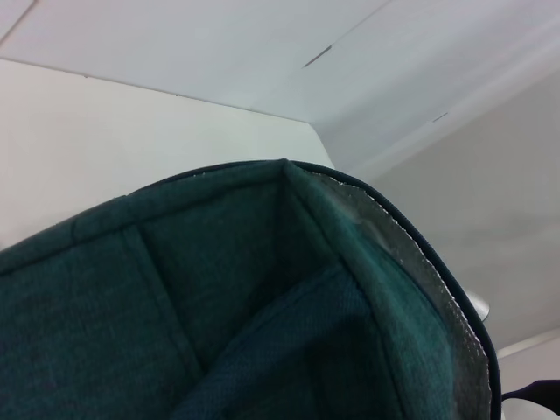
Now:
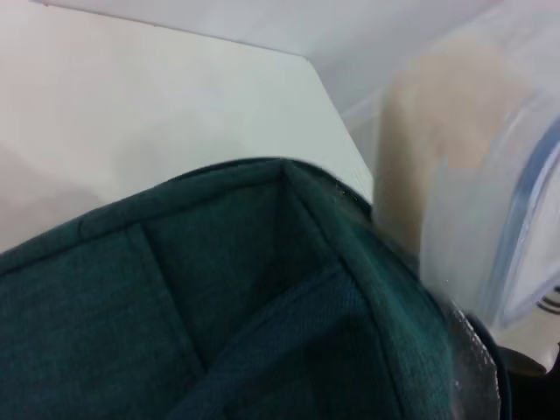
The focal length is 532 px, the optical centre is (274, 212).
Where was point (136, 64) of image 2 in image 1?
[165, 125]
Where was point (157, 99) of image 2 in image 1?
[182, 155]
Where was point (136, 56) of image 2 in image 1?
[165, 118]
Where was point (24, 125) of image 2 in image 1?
[74, 173]
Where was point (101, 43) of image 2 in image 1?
[137, 107]
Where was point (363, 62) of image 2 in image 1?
[365, 127]
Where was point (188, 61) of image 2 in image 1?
[209, 123]
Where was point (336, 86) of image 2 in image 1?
[340, 148]
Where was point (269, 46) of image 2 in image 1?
[280, 111]
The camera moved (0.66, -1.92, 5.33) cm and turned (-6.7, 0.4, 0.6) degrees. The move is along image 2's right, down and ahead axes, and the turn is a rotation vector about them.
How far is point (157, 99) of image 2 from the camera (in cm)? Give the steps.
Same point in image 1: (182, 155)
Lens distortion: small
With the camera's turn undone = (182, 155) rotated by (6.7, -0.4, -0.6) degrees = (175, 92)
Shift in x = 175 - 157 = 18 px
Pixels from centre = 175 - 274 = -99 px
Depth = (focal length × move right - pixels from centre × move ahead) / shift = (532 × 0.66 - (-99) × 5.33) / 18 = (351.12 - (-527.67)) / 18 = 878.79 / 18 = 48.8 cm
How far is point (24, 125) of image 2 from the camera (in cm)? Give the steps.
Same point in image 1: (74, 173)
Lens distortion: small
With the camera's turn undone = (74, 173) rotated by (6.7, -0.4, -0.6) degrees = (66, 112)
Shift in x = 66 - 24 = 42 px
Pixels from centre = 66 - 274 = -208 px
Depth = (focal length × move right - pixels from centre × move ahead) / shift = (532 × 0.66 - (-208) × 5.33) / 42 = (351.12 - (-1108.64)) / 42 = 1459.76 / 42 = 34.8 cm
